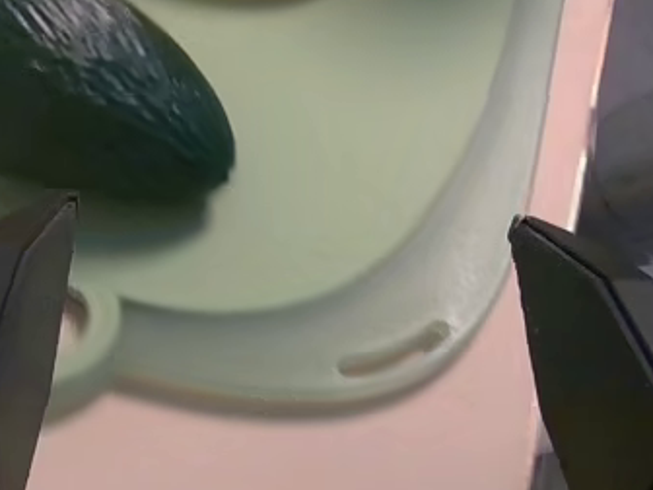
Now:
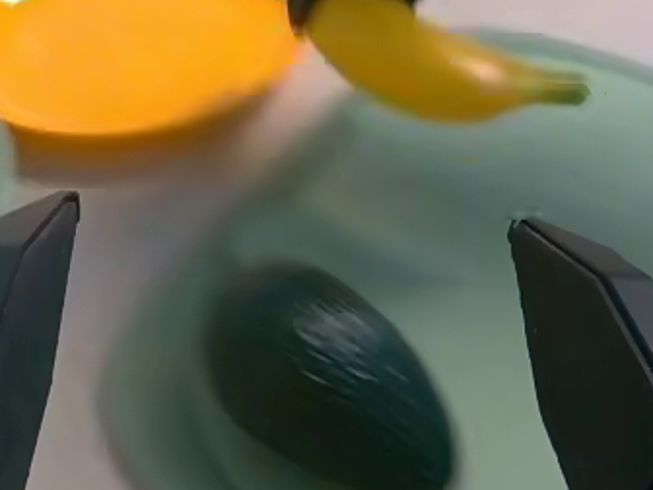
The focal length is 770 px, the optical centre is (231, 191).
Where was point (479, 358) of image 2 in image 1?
[258, 56]
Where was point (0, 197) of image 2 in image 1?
out of view
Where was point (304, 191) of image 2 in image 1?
out of view
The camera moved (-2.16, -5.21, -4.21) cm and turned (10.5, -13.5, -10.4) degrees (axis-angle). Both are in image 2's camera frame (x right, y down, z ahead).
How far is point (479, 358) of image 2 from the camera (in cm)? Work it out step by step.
Same point in image 1: (258, 56)
Lens distortion: small
Corrected for the turn = (258, 56) rotated by (-10.5, 13.5, 10.4) degrees = (454, 220)
Parallax in y = 220 - 358 = -138 px
Pixels from centre = 220 - 191 = 29 px
Depth = (focal length * move down - pixels from centre * move ahead) / parallax = (770 * (-5.21) - 29 * (-4.21)) / (-138) = (-4011.7 - (-122.09)) / (-138) = -3889.61 / (-138) = 28.2 cm
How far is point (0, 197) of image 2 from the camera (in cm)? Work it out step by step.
Same point in image 1: out of view, so can't triangulate
Depth by eye ≈ 33.9 cm
